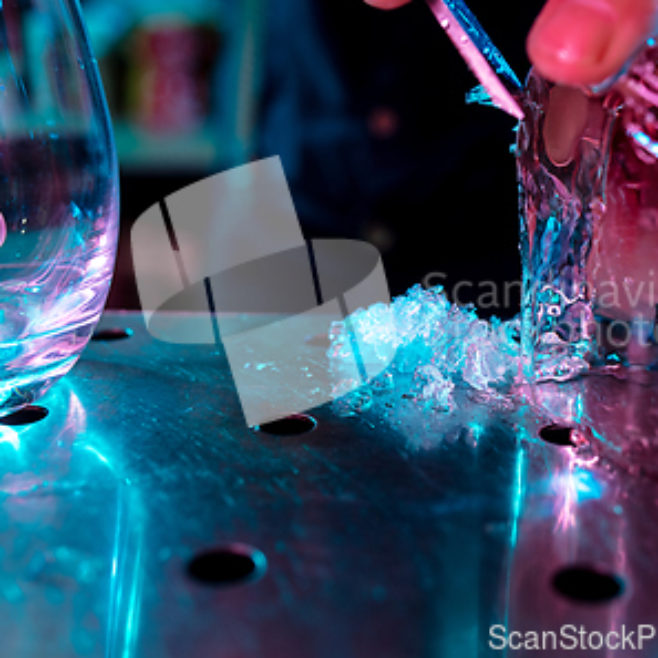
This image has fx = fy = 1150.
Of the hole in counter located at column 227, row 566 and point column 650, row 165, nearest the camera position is the hole in counter located at column 227, row 566.
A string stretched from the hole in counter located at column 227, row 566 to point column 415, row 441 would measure 3.9 centimeters.
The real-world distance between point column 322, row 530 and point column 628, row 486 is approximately 4.4 centimeters.
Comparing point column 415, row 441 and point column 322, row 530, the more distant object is point column 415, row 441.
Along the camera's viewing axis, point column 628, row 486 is 16.1 centimeters out.
